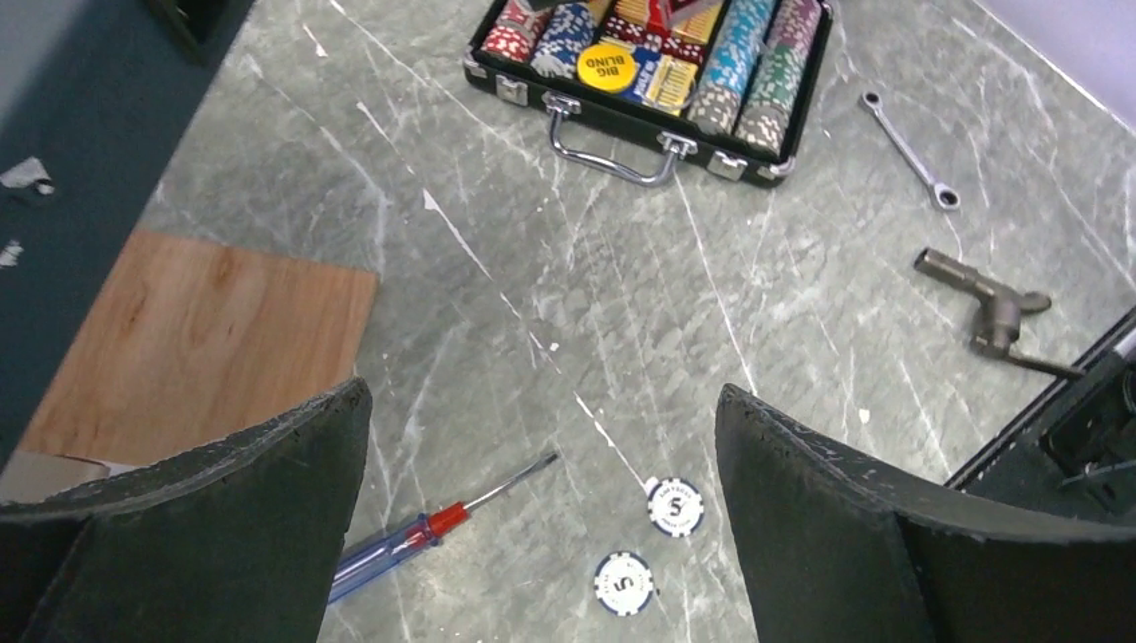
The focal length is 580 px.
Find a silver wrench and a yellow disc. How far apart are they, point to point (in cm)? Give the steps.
Silver wrench: at (911, 150), depth ≈ 53.1 cm
Yellow disc: at (606, 62), depth ≈ 49.8 cm
Offset across the image ≈ 29.3 cm
Depth offset = 53.1 - 49.8 = 3.3 cm
Straight-line distance = √(offset across the image² + depth offset²) = √(29.3² + 3.3²) = 29.5 cm
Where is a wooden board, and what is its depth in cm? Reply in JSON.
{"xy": [201, 343], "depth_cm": 41.9}
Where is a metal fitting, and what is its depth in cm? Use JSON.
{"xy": [991, 308], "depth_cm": 45.9}
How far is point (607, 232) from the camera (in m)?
0.485
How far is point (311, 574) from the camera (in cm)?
11.3
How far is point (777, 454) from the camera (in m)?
0.103
